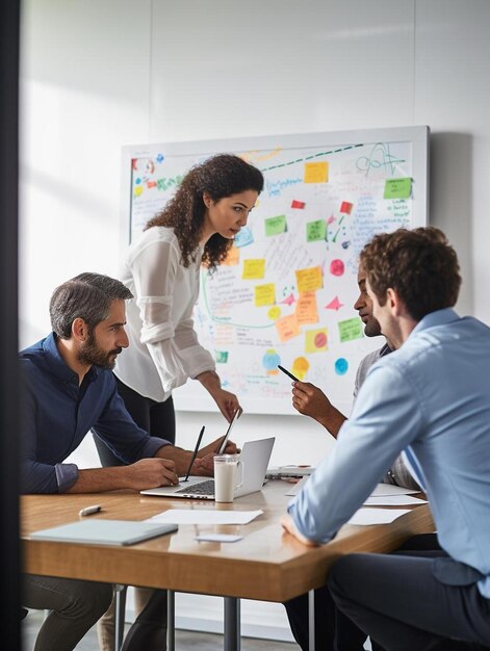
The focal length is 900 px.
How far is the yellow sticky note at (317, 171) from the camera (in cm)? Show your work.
Edge pixels: (303, 172), (328, 172)
Actual size ≈ 9.6 cm
Size in the image = 328 - 303 = 25 px
Distance = focal length * actual size / size in the image = 900 * 9.6 / 25 = 345.6 cm
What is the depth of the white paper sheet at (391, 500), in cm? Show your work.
Edge pixels: (364, 502), (427, 502)
Actual size ≈ 14.1 cm
Size in the image = 427 - 364 = 63 px
Distance = focal length * actual size / size in the image = 900 * 14.1 / 63 = 201.4 cm
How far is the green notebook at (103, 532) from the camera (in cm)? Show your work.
Edge pixels: (42, 530), (168, 534)
Actual size ≈ 21.0 cm
Size in the image = sqrt((168 - 42)^2 + (534 - 530)^2) = 126 px
Distance = focal length * actual size / size in the image = 900 * 21.0 / 126 = 150.0 cm
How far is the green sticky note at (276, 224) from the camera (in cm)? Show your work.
Edge pixels: (264, 225), (287, 225)
Actual size ≈ 8.7 cm
Size in the image = 287 - 264 = 23 px
Distance = focal length * actual size / size in the image = 900 * 8.7 / 23 = 340.4 cm
